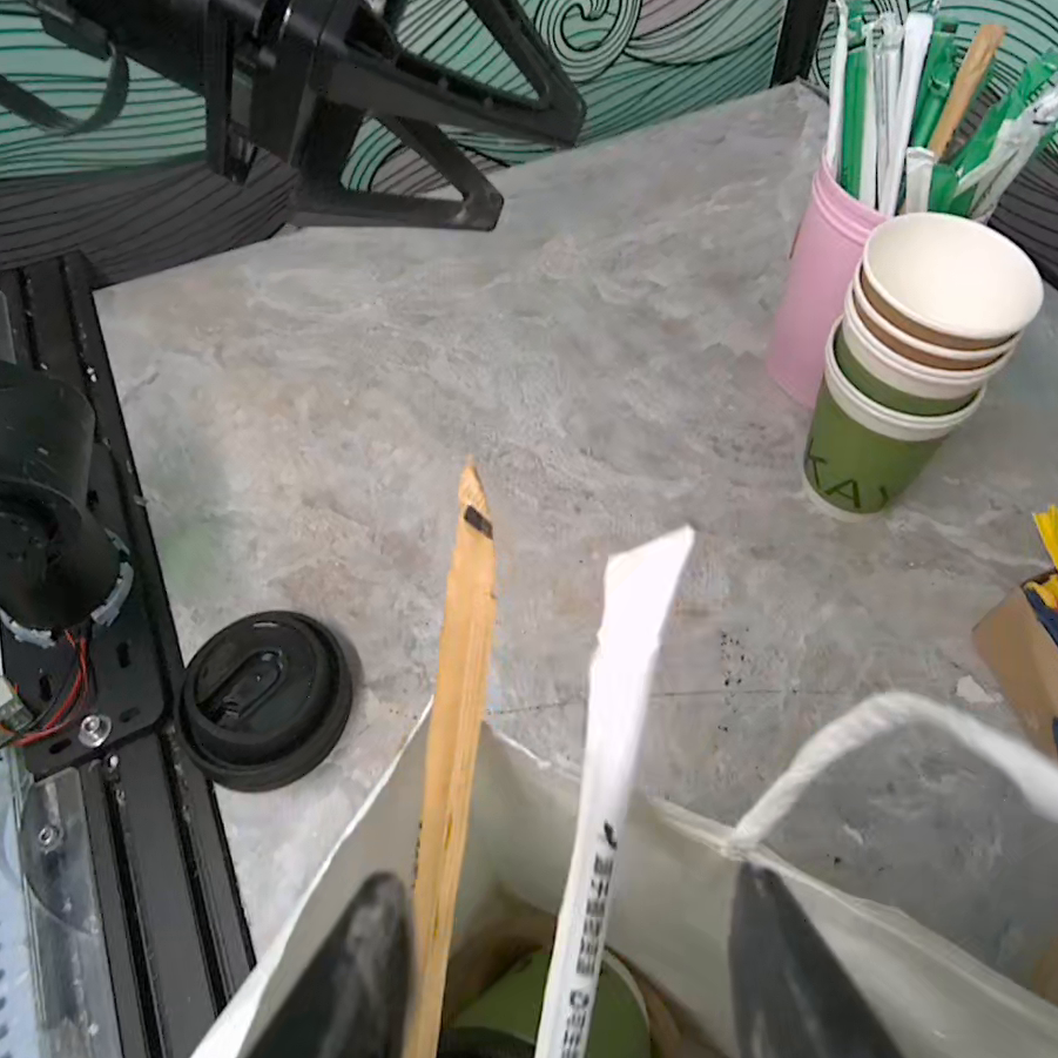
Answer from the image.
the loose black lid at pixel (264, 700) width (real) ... 0.088 meters
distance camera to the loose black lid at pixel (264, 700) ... 0.414 meters
